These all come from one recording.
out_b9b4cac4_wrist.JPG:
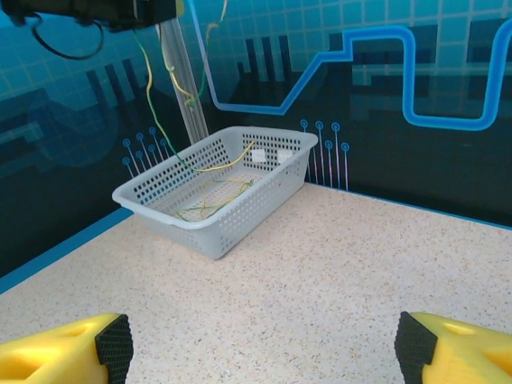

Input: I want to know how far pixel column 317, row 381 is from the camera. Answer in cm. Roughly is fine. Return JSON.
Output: {"value_cm": 38}
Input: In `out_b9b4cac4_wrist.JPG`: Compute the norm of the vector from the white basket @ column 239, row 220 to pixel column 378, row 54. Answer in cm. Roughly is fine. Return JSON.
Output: {"value_cm": 35}
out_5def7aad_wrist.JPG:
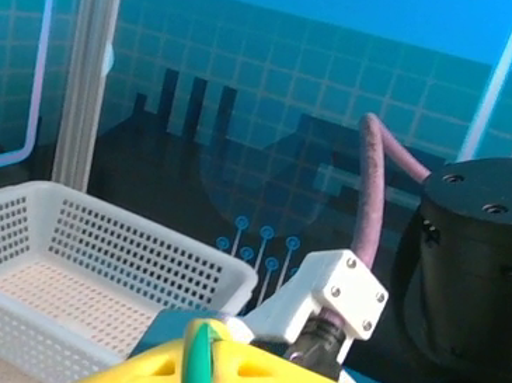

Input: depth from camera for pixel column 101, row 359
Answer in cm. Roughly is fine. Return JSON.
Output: {"value_cm": 46}
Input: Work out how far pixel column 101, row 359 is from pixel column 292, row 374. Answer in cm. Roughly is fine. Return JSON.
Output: {"value_cm": 42}
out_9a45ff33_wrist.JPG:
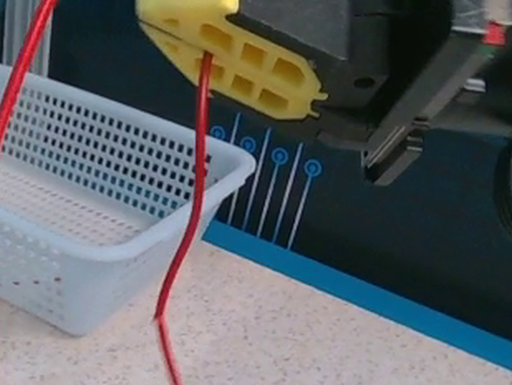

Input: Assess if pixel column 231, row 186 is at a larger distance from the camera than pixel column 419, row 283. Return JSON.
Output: {"value": false}
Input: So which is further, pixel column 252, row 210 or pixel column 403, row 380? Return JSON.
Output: {"value": "pixel column 252, row 210"}
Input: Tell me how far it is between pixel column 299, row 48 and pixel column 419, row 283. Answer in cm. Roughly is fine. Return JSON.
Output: {"value_cm": 52}
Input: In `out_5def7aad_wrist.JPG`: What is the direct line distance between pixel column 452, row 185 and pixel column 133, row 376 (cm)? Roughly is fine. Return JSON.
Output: {"value_cm": 14}
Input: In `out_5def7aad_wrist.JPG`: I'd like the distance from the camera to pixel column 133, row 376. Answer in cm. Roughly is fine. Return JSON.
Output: {"value_cm": 8}
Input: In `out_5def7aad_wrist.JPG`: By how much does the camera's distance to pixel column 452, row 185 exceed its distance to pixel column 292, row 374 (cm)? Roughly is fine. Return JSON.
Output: {"value_cm": 11}
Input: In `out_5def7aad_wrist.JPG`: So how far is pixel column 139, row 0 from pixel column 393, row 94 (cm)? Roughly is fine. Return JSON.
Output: {"value_cm": 35}
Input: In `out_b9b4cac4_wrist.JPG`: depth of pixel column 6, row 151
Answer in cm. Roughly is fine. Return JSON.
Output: {"value_cm": 66}
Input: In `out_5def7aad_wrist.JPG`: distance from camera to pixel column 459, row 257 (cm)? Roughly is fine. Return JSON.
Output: {"value_cm": 17}
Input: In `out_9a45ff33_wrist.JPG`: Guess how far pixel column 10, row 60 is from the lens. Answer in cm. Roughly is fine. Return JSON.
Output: {"value_cm": 74}
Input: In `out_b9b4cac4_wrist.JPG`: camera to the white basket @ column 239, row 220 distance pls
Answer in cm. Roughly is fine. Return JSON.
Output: {"value_cm": 58}
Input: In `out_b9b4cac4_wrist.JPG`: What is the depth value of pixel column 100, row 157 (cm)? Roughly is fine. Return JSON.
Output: {"value_cm": 79}
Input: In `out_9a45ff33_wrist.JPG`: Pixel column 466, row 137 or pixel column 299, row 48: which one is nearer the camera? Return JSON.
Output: {"value": "pixel column 299, row 48"}
